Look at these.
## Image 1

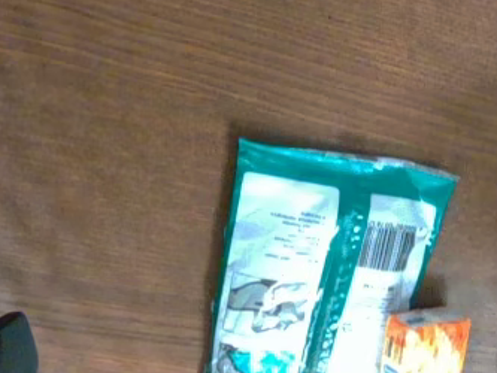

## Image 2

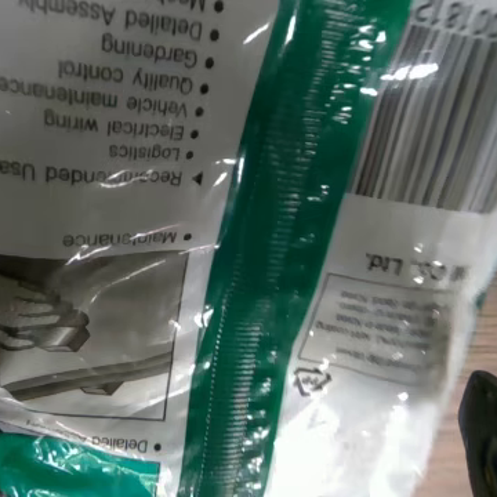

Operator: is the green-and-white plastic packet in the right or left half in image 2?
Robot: left
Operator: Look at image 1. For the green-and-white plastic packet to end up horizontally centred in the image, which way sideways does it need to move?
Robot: left
